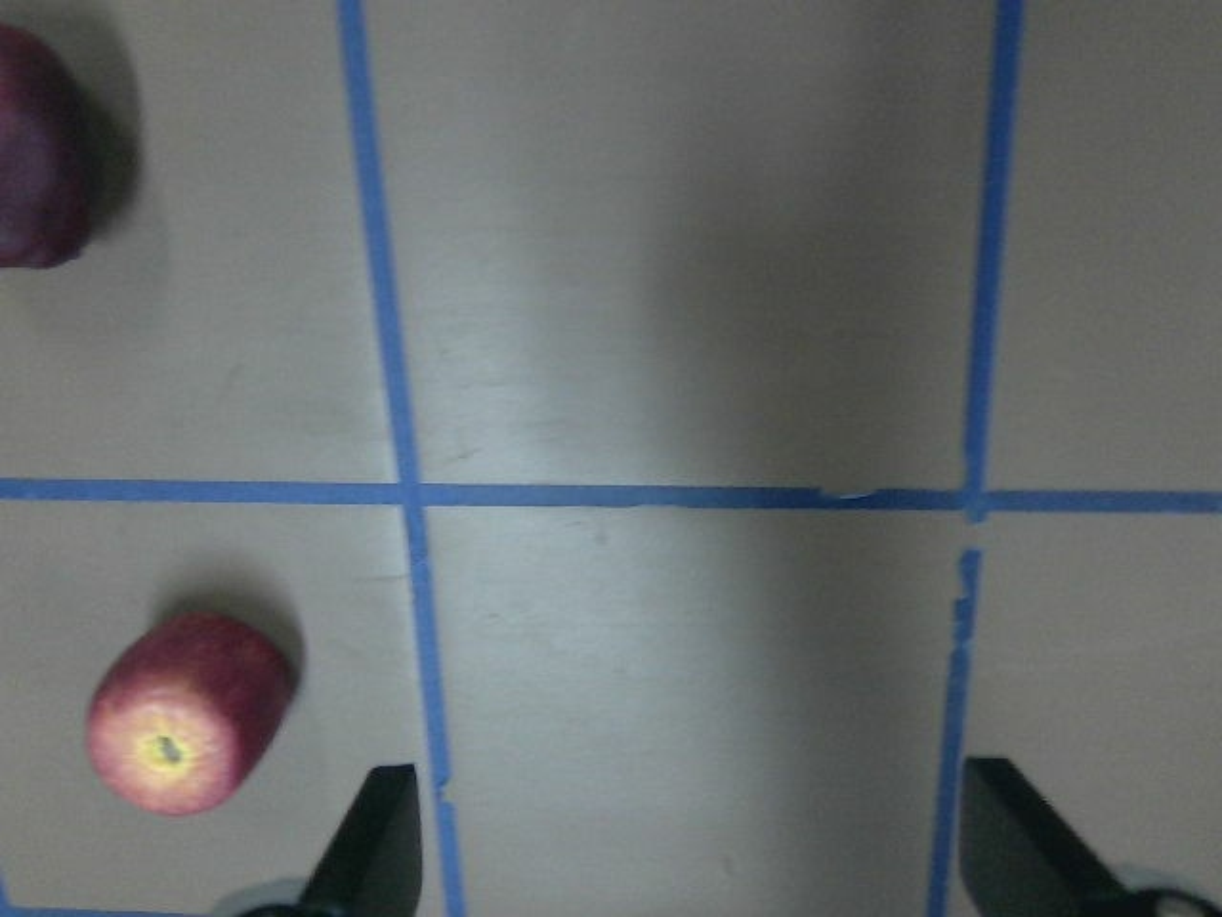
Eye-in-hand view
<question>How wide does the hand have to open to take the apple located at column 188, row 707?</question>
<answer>7.0 cm.</answer>
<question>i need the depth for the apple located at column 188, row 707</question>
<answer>35.5 cm.</answer>
